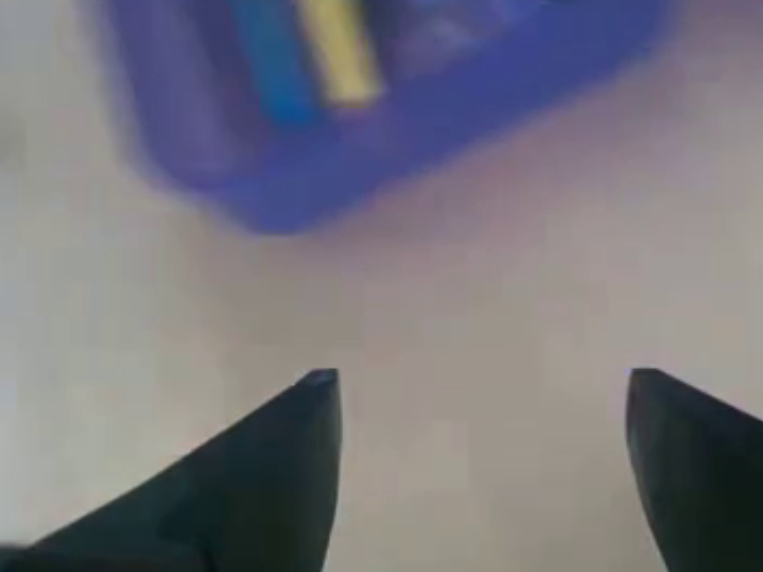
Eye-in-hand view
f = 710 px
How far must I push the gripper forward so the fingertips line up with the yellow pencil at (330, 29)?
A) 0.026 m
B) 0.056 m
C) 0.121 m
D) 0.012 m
C)
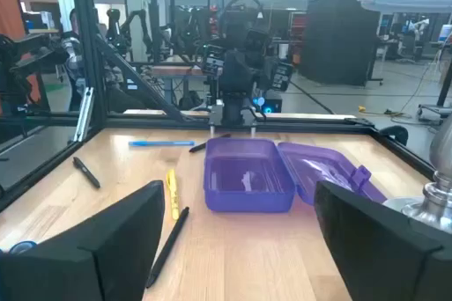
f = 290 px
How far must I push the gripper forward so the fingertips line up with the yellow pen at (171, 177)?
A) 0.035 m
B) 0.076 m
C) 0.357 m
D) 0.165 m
C)
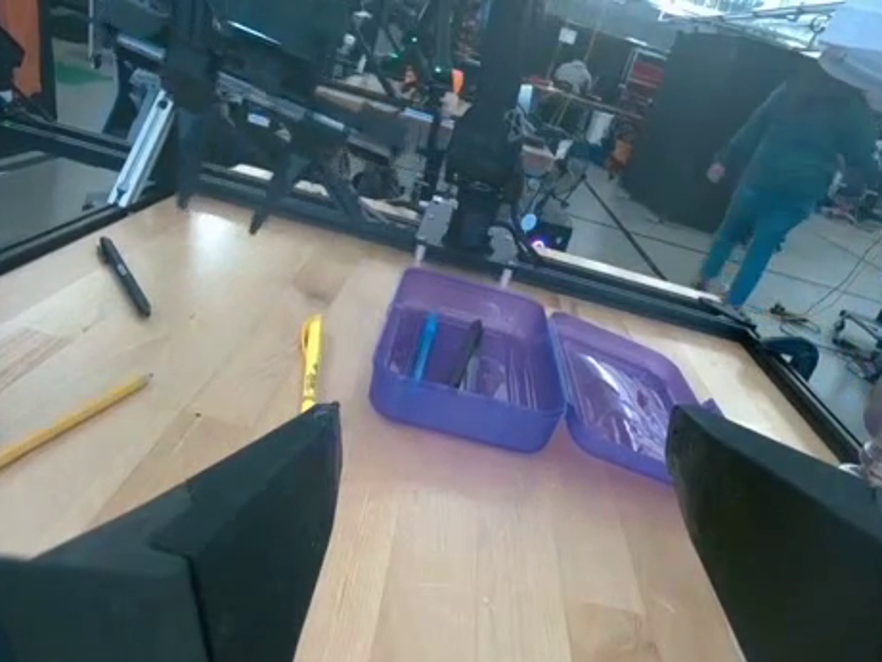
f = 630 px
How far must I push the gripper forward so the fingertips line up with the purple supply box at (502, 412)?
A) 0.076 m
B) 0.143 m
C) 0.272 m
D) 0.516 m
C)
